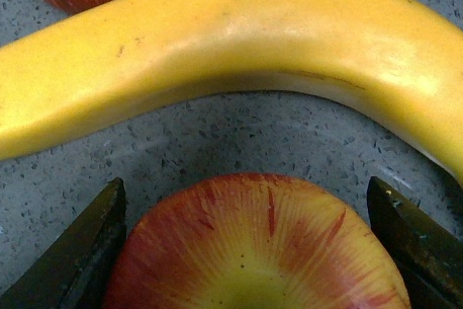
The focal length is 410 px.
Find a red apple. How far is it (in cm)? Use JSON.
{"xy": [248, 254], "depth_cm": 7.1}
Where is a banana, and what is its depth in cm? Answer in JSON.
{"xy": [347, 40], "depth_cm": 11.3}
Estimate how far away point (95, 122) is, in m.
0.131
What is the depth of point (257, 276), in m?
0.070
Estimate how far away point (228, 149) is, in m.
0.141
